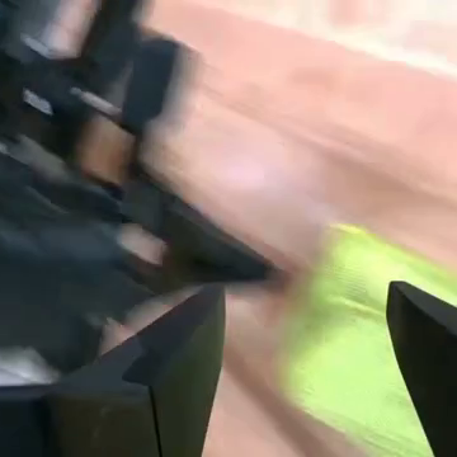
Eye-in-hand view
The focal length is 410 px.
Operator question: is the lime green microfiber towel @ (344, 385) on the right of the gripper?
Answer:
yes
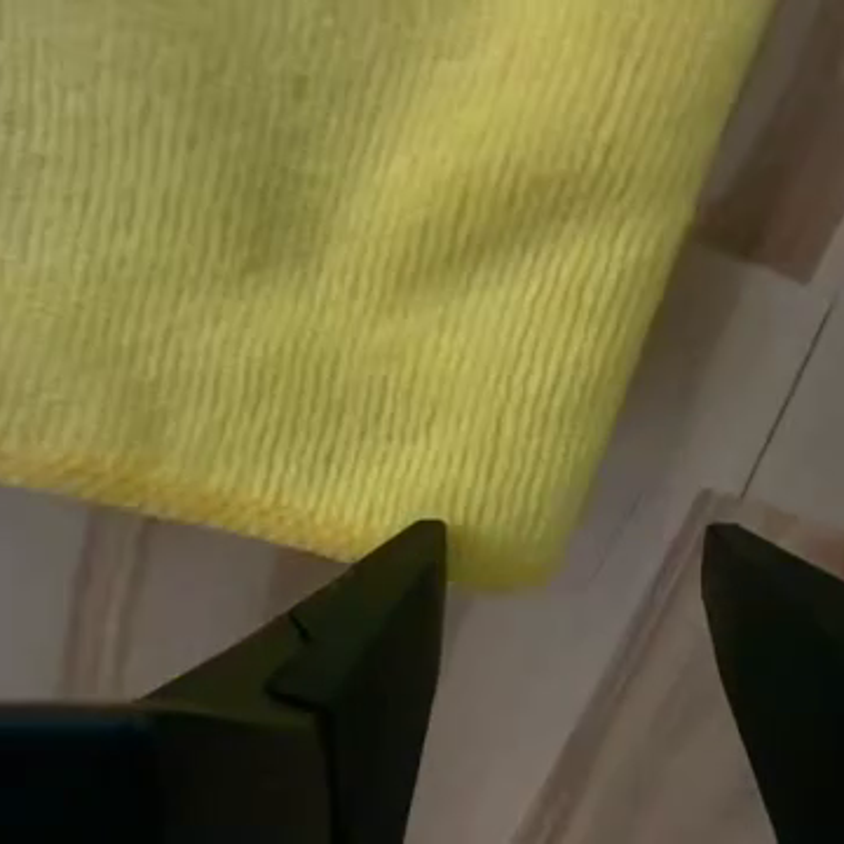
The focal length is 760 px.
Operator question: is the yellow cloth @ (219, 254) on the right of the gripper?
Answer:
no
